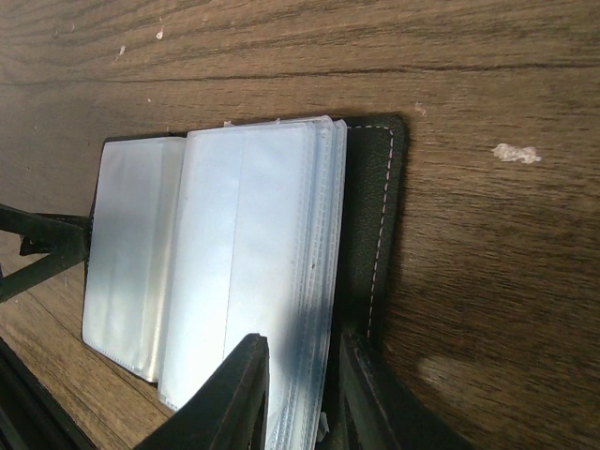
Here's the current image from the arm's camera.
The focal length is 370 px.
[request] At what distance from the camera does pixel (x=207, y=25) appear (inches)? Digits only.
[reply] 5.8
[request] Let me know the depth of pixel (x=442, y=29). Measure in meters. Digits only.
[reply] 0.093
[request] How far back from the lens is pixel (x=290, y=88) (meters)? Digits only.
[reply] 0.121
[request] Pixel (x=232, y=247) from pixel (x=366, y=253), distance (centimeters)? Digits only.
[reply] 4.0
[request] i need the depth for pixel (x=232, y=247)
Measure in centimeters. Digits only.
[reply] 11.1
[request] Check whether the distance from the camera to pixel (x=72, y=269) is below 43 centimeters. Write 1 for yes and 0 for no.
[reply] 1
